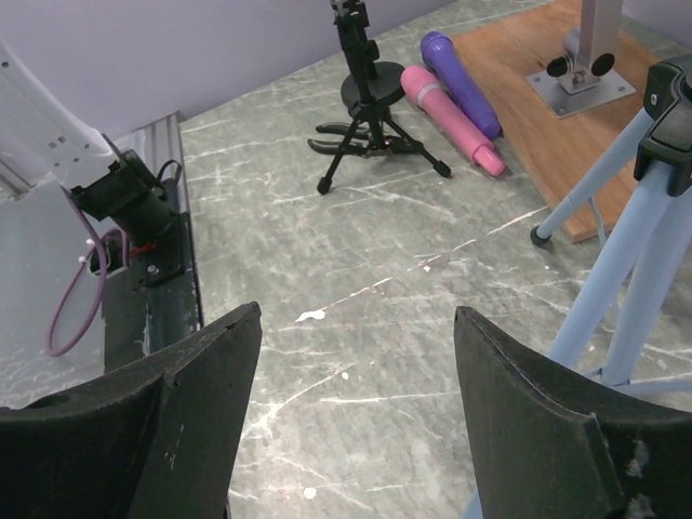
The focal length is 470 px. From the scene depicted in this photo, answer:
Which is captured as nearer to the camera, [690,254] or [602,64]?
[690,254]

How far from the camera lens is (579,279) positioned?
0.442 m

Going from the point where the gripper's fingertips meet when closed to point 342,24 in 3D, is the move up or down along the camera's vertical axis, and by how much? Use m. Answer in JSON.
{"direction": "up", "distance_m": 0.259}

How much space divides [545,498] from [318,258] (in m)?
0.495

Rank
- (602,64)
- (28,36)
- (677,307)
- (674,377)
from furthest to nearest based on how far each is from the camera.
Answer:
(28,36), (602,64), (677,307), (674,377)

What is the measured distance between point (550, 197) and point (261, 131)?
0.461 m

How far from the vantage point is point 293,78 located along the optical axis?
0.828 m

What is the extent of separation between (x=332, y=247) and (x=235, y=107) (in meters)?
0.404

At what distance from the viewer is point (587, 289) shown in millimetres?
200

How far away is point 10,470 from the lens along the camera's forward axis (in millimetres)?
53

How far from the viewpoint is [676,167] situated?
154 millimetres

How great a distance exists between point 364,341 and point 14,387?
429 millimetres

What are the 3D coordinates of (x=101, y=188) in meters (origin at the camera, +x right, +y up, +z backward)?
(-0.279, 0.081, -0.550)

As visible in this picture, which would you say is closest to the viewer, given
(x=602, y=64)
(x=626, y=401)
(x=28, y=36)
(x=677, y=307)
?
(x=626, y=401)

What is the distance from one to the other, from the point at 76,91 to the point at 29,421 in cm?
89.3

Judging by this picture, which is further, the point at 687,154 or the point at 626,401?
the point at 687,154

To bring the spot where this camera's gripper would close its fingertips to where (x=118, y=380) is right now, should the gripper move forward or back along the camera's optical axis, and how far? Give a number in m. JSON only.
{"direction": "back", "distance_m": 0.061}

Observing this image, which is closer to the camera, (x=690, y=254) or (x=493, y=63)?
(x=690, y=254)

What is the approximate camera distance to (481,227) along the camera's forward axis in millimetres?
514

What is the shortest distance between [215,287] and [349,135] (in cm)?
25.0

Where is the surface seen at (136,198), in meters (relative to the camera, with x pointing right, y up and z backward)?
(-0.259, 0.076, -0.596)

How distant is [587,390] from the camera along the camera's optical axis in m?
0.078

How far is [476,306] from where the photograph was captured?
0.458m

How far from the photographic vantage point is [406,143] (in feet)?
2.015

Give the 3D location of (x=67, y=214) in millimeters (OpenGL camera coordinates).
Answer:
(-440, 71, -763)

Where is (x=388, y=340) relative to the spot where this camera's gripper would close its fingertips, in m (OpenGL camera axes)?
(0.040, -0.062, -0.317)

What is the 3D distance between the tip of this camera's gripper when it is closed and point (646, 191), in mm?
118
